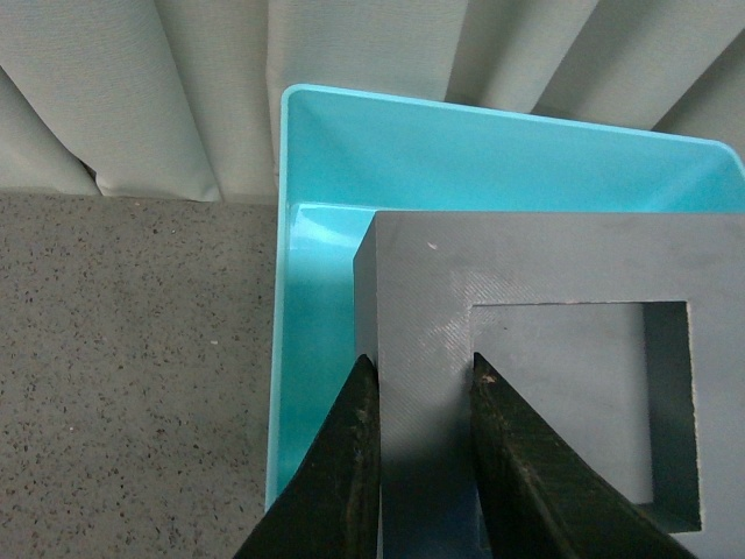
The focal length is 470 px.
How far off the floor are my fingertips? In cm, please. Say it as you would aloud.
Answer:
Nineteen centimetres
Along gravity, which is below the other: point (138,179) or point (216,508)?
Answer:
Point (216,508)
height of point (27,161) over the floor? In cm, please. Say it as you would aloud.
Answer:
Three centimetres
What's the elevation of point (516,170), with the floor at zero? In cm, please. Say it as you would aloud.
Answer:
Six centimetres
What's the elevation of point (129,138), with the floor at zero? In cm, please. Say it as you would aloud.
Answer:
Seven centimetres
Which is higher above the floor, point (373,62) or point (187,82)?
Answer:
Point (373,62)
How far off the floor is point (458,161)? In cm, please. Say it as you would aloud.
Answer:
Seven centimetres
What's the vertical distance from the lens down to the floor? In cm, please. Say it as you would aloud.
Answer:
Twenty-nine centimetres
